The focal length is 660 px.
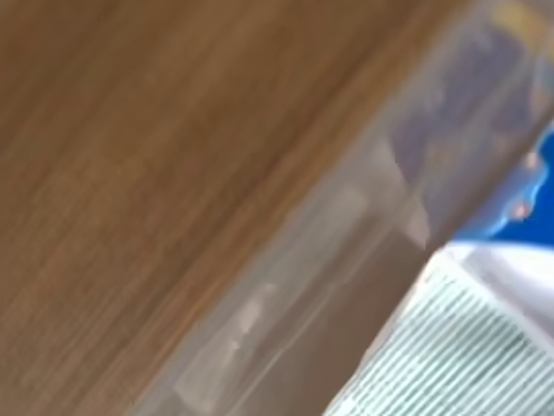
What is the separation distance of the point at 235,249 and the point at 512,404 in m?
0.130

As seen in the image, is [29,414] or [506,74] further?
[29,414]

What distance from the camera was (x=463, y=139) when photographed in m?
0.245

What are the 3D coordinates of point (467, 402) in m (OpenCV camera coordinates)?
(0.052, 0.053, 0.177)

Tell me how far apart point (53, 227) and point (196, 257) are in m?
0.085

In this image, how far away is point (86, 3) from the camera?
0.359 metres

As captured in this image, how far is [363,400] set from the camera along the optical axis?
0.621 feet

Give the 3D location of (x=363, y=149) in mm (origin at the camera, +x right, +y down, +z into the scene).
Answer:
(34, -22, 261)

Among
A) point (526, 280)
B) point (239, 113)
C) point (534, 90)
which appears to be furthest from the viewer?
point (239, 113)

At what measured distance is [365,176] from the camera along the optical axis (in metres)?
0.257

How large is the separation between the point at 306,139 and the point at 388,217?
5.0 cm

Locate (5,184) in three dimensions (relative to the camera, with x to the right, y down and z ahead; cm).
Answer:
(-14.1, -1.2, 34.3)

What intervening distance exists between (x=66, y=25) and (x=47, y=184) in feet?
0.300

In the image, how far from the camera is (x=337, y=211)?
0.257 m

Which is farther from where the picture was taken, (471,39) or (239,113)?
(239,113)

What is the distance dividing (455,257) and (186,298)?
126 millimetres

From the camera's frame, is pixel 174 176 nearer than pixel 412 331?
No

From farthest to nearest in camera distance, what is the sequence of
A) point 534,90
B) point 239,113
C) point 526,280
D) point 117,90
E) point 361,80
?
point 117,90, point 239,113, point 361,80, point 534,90, point 526,280

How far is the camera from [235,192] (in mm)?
280

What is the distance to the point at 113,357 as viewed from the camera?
27.8cm

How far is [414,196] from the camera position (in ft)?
0.807

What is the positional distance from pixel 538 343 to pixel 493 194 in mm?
43

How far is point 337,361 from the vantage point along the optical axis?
0.776ft
